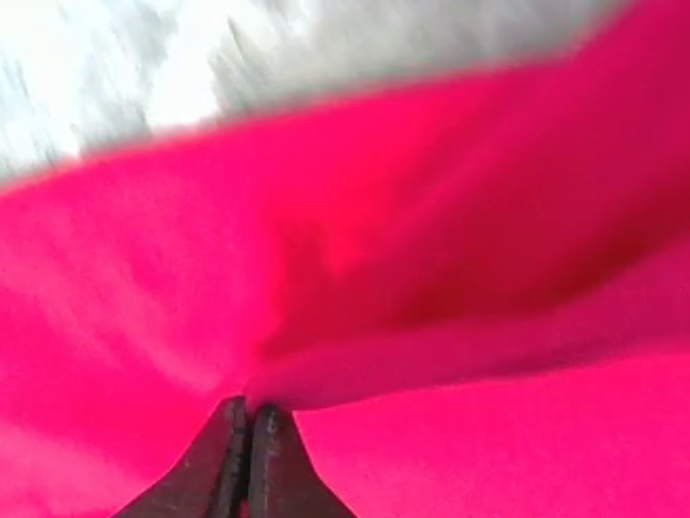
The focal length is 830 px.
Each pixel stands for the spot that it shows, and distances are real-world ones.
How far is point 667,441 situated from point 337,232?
91mm

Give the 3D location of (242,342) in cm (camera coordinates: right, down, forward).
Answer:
(-2.4, 1.9, 19.1)

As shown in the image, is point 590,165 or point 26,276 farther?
point 26,276

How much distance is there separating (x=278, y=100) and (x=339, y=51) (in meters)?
0.016

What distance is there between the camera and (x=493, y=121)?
16.7 centimetres

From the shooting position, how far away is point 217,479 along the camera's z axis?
0.101 meters

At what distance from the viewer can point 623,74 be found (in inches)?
6.27

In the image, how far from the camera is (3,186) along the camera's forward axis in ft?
0.598

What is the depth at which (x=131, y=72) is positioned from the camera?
0.556 feet

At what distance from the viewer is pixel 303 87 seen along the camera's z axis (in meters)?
0.169

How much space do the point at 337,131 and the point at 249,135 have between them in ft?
0.060

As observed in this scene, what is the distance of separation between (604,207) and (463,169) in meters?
0.029

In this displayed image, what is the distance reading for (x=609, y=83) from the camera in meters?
0.160

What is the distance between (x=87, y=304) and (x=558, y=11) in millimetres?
120

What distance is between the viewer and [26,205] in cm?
18.4

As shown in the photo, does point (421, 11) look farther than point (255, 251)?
No

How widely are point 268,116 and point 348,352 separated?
0.053 m

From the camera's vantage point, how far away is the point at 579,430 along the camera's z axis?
19.3 cm

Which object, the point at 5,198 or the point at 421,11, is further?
the point at 5,198

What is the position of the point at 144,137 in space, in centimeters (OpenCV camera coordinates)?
(-4.3, -2.6, 17.6)

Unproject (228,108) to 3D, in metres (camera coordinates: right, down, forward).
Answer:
(-0.024, -0.031, 0.172)
